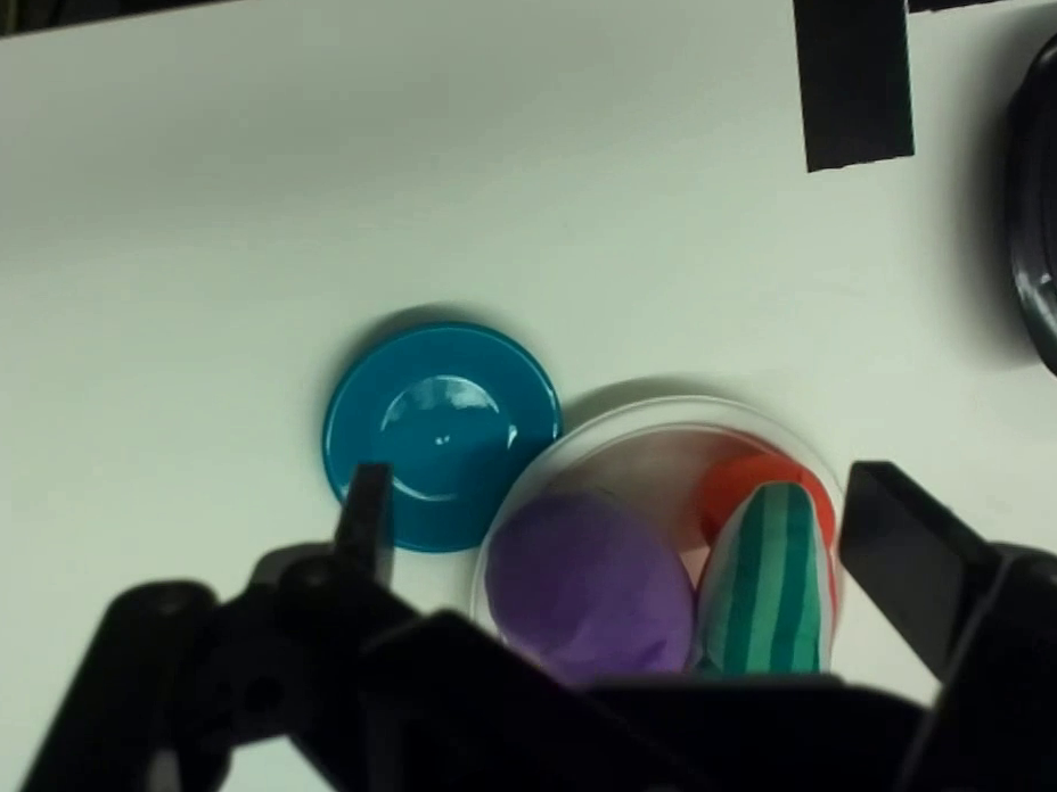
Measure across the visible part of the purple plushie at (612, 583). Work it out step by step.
True size: about 7.6 cm
Endpoints: (486, 597), (687, 575)
Apparent size = sqrt((687 - 486)^2 + (597 - 575)^2) = 202 px
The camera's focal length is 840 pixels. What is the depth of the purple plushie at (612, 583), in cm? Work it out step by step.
Distance = focal length * true size / apparent size = 840 * 7.6 / 202 = 31.6 cm
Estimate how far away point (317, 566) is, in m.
0.116
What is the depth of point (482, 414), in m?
0.352
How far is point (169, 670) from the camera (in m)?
0.095
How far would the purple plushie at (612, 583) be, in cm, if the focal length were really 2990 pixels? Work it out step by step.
Distance = focal length * true size / apparent size = 2990 * 7.6 / 202 = 112.5 cm
